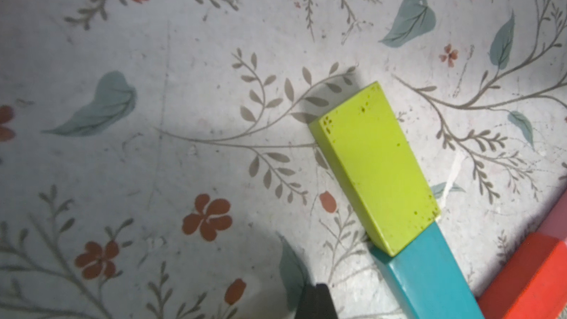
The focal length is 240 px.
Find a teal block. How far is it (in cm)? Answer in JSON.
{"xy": [424, 277], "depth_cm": 10.1}
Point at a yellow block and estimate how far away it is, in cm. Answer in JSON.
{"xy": [359, 137], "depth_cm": 9.1}
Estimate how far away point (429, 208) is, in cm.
10.1
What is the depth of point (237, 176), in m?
0.09
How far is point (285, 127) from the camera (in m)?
0.10
